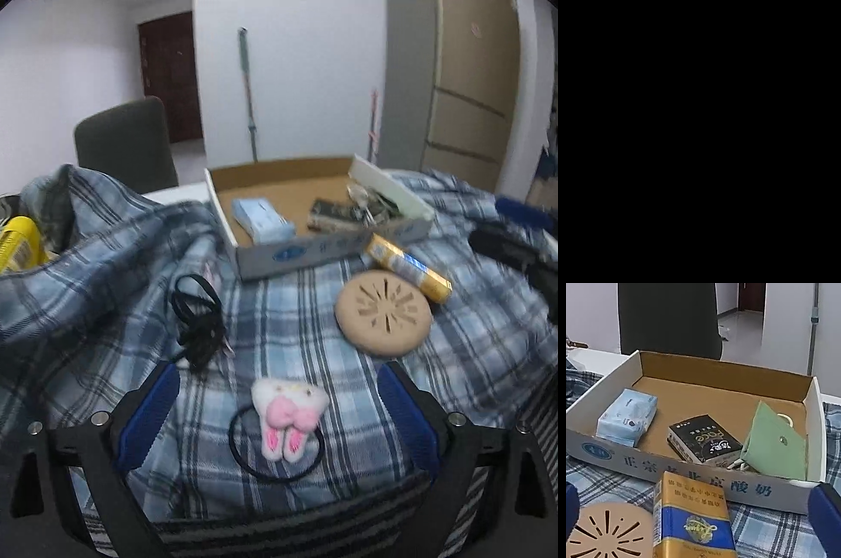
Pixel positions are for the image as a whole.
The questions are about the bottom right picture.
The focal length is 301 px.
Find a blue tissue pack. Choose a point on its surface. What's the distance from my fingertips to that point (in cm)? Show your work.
Where the fingertips would meet: at (693, 484), depth ≈ 12.9 cm
Blue tissue pack: at (626, 421), depth ≈ 28.8 cm
Ahead = object depth − fingertip depth = 28.8 − 12.9 = 15.9 cm
Right of the fingertips ≈ -6.4 cm
Down from the fingertips ≈ -1.7 cm
Straight-line distance = √(ahead² + right² + down²) = √(15.9² + (-6.4)² + (-1.7)²) = 17.2 cm
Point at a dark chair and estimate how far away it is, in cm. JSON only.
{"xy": [668, 305], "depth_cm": 104.5}
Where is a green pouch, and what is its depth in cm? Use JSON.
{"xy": [772, 449], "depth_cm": 24.4}
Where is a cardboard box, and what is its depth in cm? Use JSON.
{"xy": [692, 466], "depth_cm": 22.7}
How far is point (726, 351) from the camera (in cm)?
282.0
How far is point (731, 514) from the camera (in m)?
0.23
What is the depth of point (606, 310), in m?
2.15
